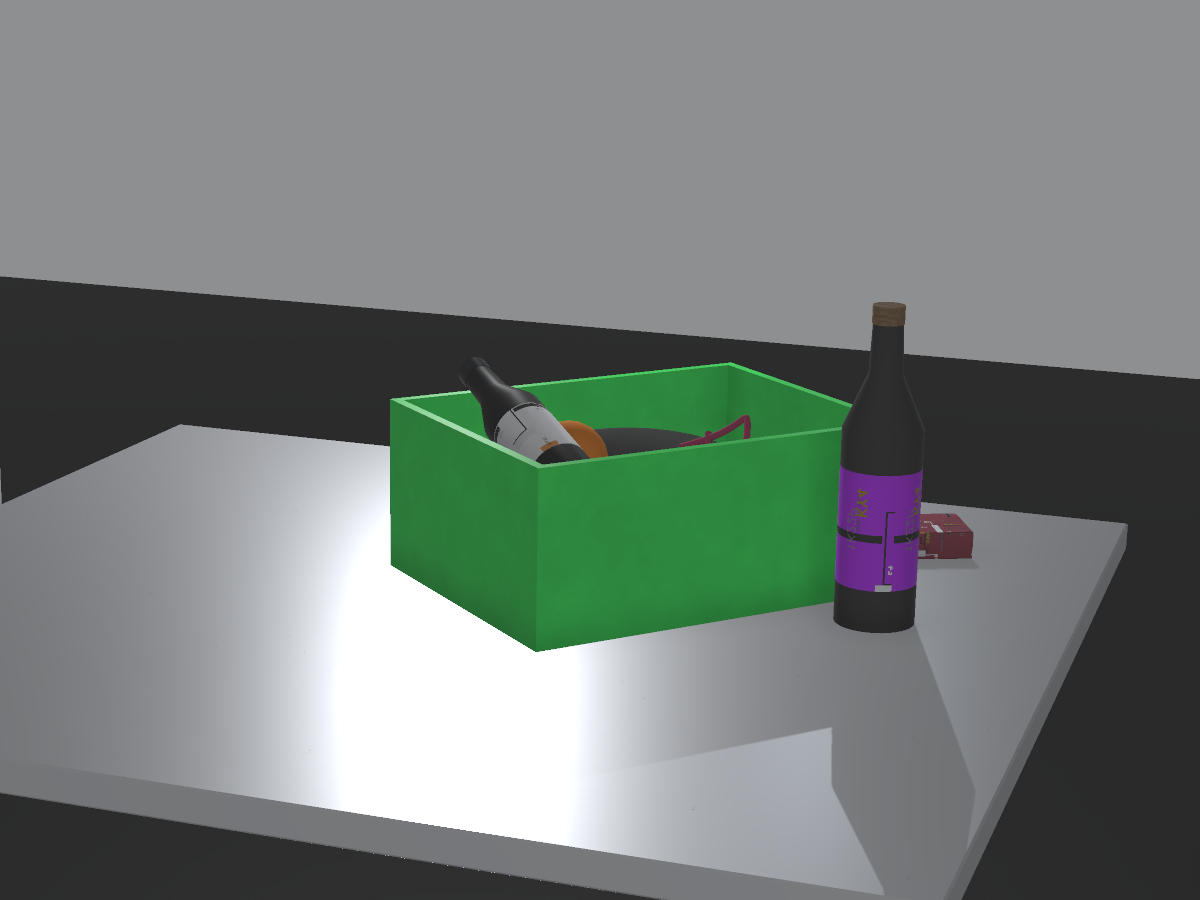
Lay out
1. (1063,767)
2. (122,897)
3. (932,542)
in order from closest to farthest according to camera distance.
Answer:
(932,542), (122,897), (1063,767)

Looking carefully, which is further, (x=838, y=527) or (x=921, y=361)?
(x=921, y=361)

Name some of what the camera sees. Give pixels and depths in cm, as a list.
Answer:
- bottle [880, 490]: 220.9 cm

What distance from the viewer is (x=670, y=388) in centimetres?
253.3

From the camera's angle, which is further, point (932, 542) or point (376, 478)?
point (376, 478)

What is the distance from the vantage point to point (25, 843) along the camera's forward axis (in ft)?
11.48

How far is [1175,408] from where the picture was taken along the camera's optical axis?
6.37 m

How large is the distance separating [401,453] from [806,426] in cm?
41.1

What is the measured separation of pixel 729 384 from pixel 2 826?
1.55m

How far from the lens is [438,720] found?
1998 mm

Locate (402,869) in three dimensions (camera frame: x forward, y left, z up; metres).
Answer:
(3.437, 0.280, -0.594)

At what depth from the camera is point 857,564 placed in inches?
87.88

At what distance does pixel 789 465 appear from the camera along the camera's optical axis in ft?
7.44

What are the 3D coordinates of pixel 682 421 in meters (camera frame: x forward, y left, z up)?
(2.550, -0.087, 0.030)

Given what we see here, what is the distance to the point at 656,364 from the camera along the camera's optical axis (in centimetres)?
677.4

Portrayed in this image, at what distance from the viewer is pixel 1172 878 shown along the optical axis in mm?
3458

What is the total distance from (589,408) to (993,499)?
309.3 cm

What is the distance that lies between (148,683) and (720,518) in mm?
542
